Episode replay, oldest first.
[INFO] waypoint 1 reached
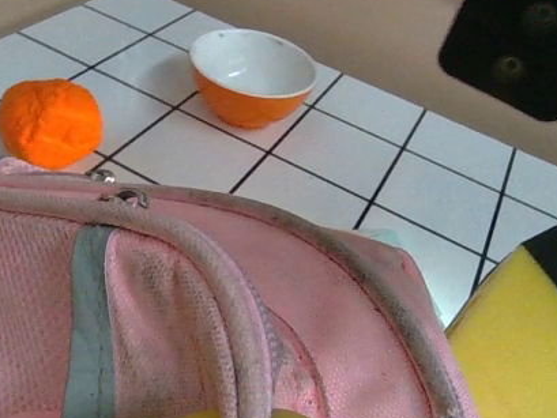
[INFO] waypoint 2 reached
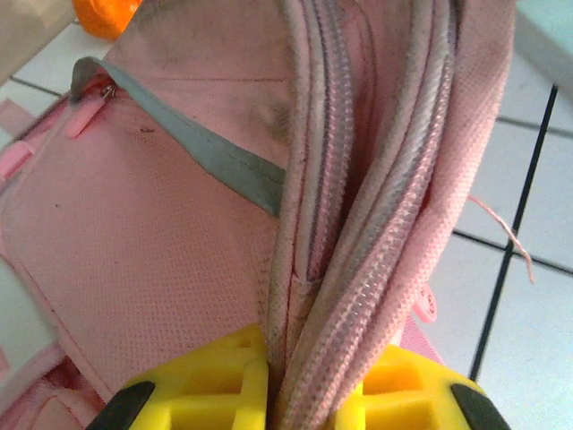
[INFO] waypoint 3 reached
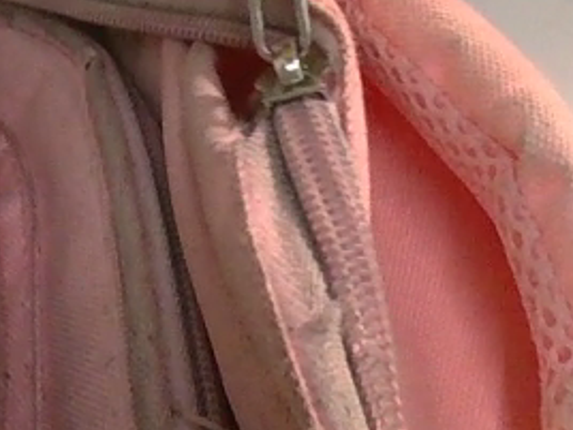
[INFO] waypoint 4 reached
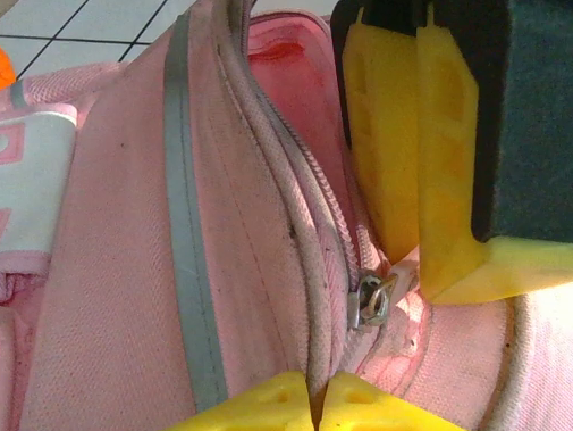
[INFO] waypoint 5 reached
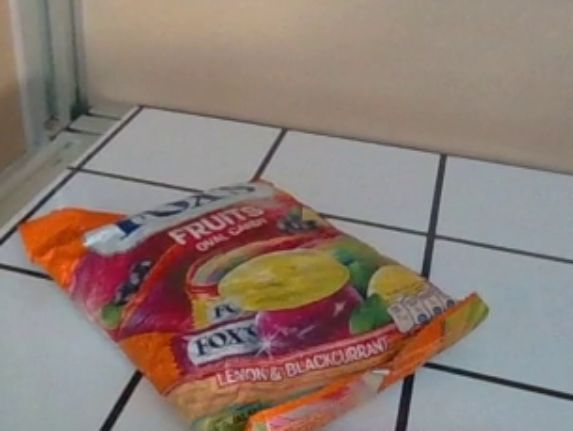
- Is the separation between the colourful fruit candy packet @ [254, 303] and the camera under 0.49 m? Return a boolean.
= True
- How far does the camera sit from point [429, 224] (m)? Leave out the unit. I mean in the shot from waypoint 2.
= 0.059
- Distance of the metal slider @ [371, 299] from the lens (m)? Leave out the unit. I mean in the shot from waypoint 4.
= 0.096
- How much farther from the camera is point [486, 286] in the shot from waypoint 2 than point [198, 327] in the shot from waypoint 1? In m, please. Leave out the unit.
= 0.113
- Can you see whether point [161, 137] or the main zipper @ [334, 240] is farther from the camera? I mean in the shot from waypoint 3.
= point [161, 137]
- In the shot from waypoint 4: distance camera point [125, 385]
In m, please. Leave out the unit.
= 0.126
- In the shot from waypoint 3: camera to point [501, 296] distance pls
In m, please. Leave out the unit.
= 0.114
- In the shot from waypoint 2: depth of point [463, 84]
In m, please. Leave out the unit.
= 0.064
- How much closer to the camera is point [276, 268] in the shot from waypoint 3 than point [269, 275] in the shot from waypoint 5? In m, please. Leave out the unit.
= 0.192
